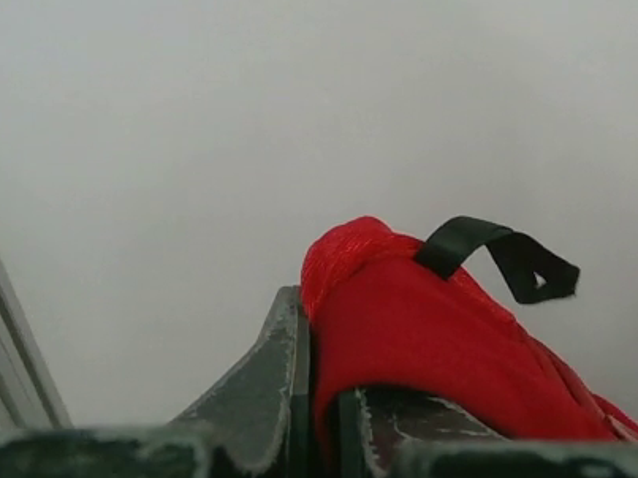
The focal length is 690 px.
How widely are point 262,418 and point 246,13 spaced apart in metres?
0.272

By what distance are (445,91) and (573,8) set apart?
2.75 inches

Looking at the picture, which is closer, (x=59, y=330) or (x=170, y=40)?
(x=170, y=40)

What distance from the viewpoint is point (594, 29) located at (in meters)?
0.314

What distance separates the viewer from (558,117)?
0.340m

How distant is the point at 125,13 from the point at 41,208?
0.425 ft

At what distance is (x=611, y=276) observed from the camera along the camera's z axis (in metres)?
0.395

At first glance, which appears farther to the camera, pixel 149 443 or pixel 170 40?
pixel 170 40

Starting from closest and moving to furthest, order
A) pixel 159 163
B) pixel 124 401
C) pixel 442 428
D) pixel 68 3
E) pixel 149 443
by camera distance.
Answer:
pixel 149 443 < pixel 442 428 < pixel 68 3 < pixel 159 163 < pixel 124 401

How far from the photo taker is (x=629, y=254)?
0.386 meters

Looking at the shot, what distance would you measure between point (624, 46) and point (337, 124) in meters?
0.143

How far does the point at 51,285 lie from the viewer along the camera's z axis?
1.385ft

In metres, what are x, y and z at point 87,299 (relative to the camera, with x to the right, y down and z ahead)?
(-0.142, 0.037, 0.427)

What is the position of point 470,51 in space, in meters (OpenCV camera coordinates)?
(0.073, -0.090, 0.324)

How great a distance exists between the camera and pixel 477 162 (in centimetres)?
35.8

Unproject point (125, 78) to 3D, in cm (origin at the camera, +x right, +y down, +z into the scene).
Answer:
(-9.6, -8.0, 34.1)

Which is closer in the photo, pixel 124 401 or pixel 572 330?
pixel 572 330

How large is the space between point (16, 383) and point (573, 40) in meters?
0.390

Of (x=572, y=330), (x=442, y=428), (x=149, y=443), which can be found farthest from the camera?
(x=572, y=330)

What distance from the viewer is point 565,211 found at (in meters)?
0.372

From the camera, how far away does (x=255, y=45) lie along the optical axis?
328mm

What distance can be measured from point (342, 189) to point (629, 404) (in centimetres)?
25.1

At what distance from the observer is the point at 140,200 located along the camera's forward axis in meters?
0.382
